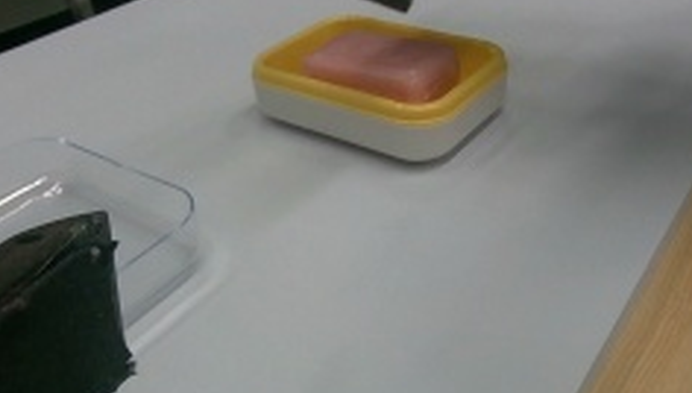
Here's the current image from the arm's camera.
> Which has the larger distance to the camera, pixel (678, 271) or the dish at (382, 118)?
the dish at (382, 118)
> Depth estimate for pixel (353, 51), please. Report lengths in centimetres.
roughly 35.8 centimetres
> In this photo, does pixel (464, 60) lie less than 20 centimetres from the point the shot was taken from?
no
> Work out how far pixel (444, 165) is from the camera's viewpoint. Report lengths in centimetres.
roughly 33.1 centimetres
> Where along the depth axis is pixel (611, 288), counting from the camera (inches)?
roughly 9.8 inches
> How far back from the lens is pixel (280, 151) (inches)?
roughly 14.1 inches
